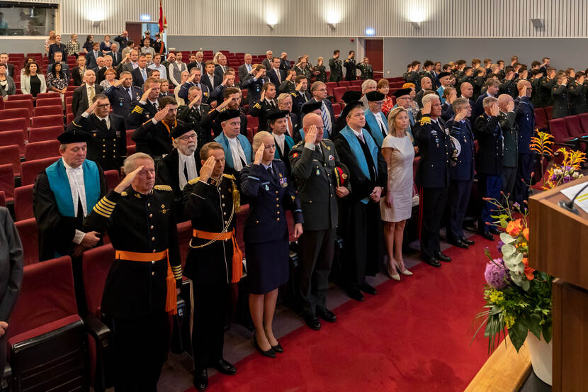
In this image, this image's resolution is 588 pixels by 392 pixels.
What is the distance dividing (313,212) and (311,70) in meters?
10.1

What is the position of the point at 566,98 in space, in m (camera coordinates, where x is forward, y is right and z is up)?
(10.66, 5.56, 2.00)

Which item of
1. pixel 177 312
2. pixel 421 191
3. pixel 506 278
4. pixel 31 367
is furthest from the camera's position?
pixel 421 191

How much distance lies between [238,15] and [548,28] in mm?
10862

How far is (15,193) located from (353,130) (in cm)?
277

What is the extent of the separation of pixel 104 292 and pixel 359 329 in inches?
73.5

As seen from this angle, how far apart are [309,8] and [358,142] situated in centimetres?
1700

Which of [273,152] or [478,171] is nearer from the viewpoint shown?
[273,152]

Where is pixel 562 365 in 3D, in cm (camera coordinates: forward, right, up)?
(132, 68, -43)

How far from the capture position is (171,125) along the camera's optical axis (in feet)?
15.7

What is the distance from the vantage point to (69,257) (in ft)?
9.89

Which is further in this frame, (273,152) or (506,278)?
(273,152)

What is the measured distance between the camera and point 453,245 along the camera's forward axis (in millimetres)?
5508

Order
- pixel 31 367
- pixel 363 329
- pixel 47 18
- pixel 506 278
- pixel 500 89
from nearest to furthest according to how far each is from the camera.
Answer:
pixel 506 278
pixel 31 367
pixel 363 329
pixel 500 89
pixel 47 18

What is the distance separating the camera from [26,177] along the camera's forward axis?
4.98 m

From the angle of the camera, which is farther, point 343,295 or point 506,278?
point 343,295

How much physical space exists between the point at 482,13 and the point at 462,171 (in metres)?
12.3

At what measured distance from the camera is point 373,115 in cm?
506

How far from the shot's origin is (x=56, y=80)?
9805 millimetres

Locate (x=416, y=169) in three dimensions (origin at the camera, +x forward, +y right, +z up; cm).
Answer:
(512, 121, 26)

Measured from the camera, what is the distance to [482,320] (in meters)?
3.88

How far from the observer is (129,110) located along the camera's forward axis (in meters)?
6.80

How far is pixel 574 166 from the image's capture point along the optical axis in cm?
221
